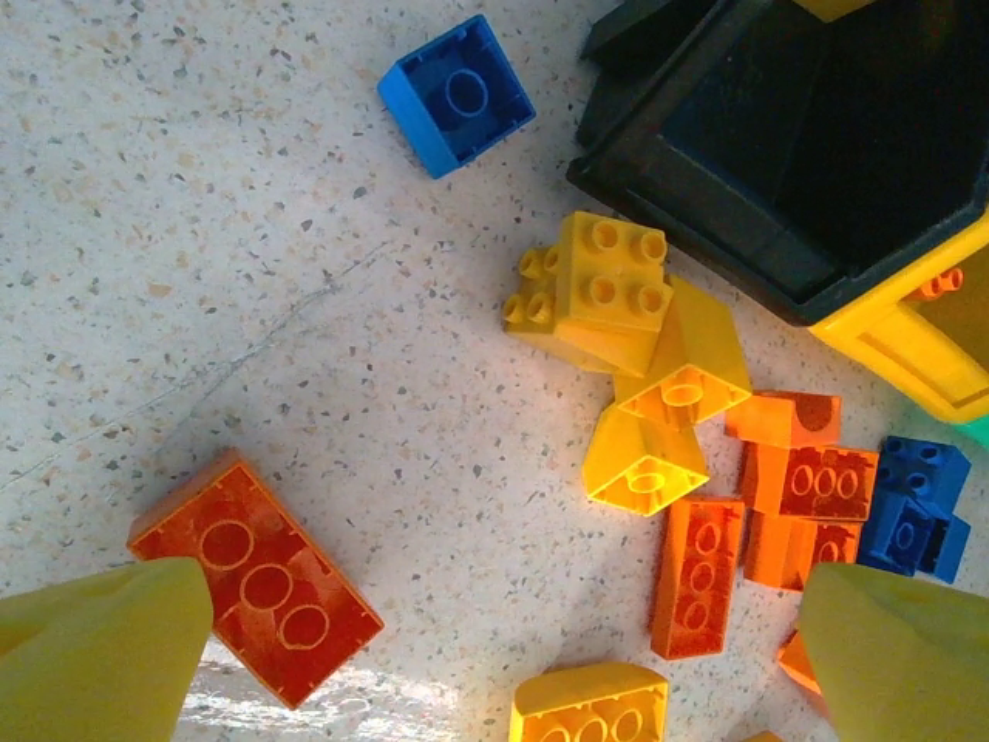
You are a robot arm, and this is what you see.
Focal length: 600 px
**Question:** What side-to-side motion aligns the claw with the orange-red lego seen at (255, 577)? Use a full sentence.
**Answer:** In the left-right direction, the orange-red lego seen at (255, 577) is displaced from the claw by 6.4cm left.

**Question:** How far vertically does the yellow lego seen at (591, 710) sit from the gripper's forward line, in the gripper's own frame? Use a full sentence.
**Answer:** Viewed through the wrist-mounted camera, the yellow lego seen at (591, 710) is displaced vertically from the gripper's boresight by 13.1cm down.

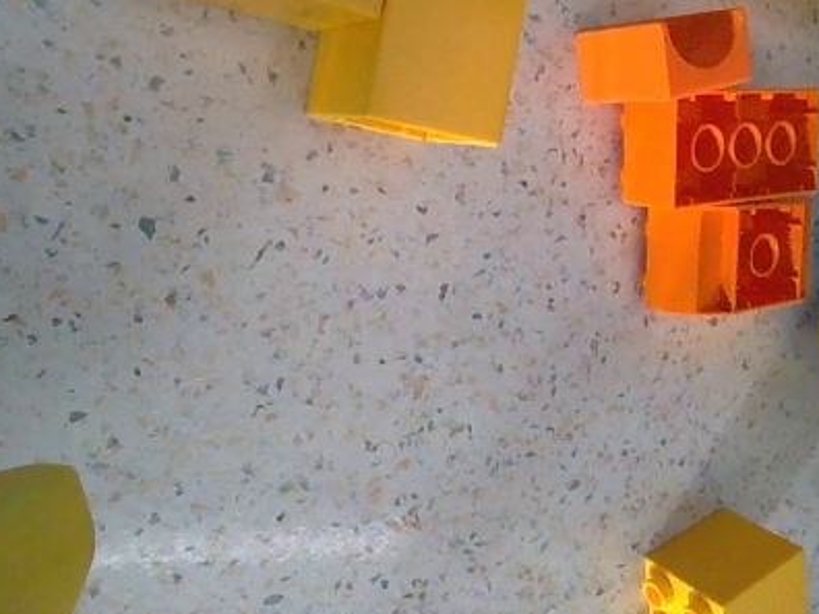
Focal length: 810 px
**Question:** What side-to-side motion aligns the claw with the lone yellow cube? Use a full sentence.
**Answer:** In the left-right direction, the lone yellow cube is displaced from the claw by 7.0cm right.

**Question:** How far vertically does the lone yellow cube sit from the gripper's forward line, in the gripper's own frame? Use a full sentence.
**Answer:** Viewed through the wrist-mounted camera, the lone yellow cube is displaced vertically from the gripper's boresight by 13.3cm down.

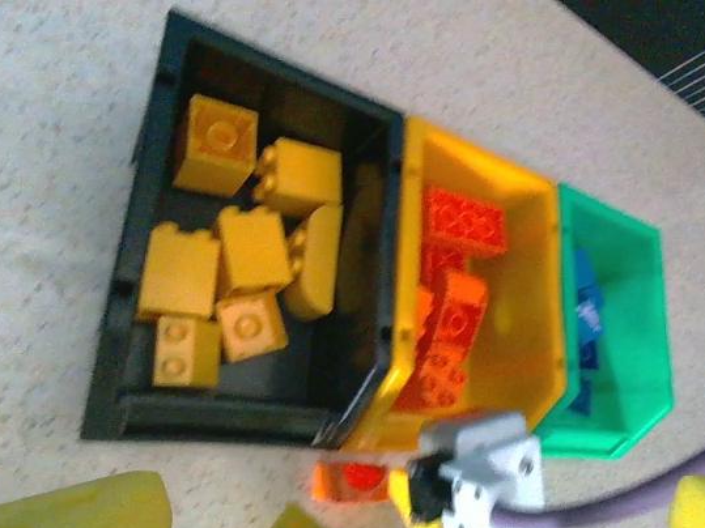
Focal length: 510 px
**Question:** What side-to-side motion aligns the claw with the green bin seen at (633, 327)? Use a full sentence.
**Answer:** In the left-right direction, the green bin is displaced from the claw by 16.8cm right.

